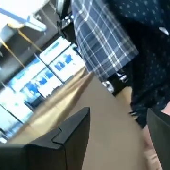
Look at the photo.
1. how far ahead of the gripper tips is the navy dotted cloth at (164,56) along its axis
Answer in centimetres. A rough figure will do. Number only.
27
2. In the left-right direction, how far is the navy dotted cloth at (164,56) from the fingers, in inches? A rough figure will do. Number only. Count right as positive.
+5
